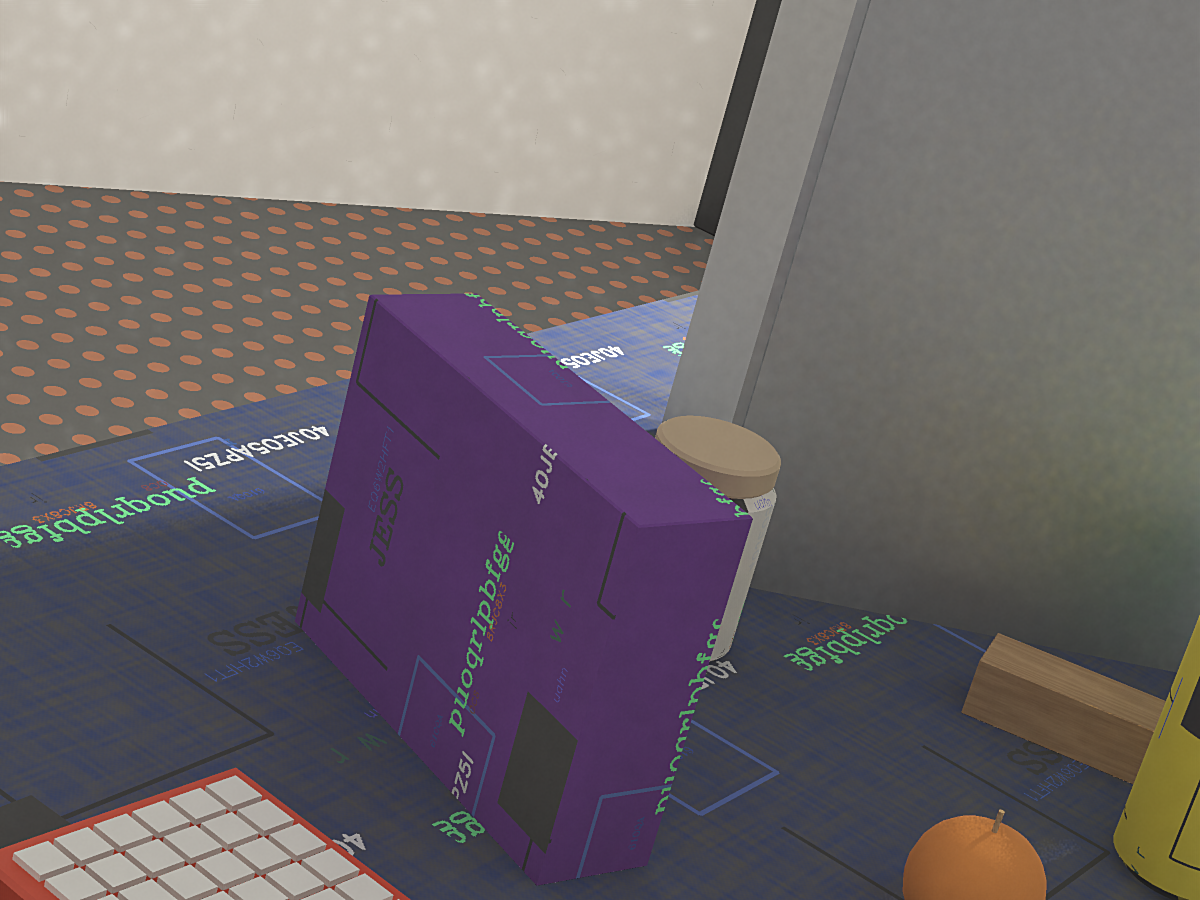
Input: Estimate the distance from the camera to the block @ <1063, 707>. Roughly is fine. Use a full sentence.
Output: Relative to the camera, the block @ <1063, 707> sits at a depth of 1249 mm.
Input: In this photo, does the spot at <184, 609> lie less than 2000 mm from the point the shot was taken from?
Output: yes
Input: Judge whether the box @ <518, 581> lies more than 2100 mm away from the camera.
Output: no
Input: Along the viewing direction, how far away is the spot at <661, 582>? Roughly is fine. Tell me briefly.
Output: The camera depth at the spot at <661, 582> is 993 mm.
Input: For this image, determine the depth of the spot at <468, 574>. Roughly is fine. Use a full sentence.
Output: From where the picture was taken, the spot at <468, 574> is about 1067 mm away.
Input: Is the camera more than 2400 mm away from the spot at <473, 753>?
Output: no
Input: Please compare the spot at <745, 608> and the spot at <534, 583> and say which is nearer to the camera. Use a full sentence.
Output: In the comparison between the spot at <745, 608> and the spot at <534, 583>, the closer to the camera is the spot at <534, 583>.
